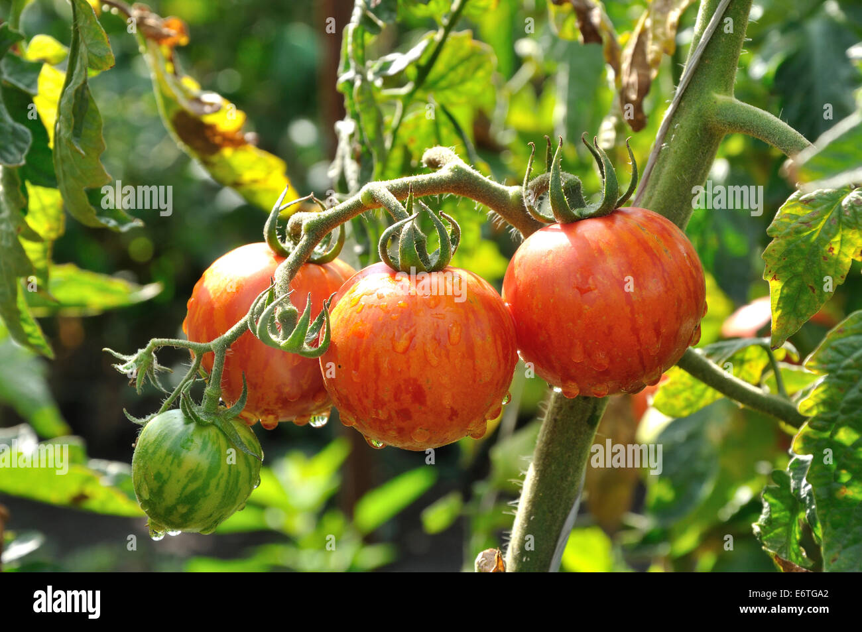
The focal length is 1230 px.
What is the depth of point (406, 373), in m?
0.329
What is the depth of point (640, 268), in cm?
33.3
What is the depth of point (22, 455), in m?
0.500
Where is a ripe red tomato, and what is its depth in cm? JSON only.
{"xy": [606, 301], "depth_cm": 33.1}
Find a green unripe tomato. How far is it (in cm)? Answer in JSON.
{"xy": [192, 473], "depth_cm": 33.5}
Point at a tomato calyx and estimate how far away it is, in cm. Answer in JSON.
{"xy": [572, 187], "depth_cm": 35.6}
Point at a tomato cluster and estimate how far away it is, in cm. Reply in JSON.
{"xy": [464, 329], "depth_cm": 33.0}
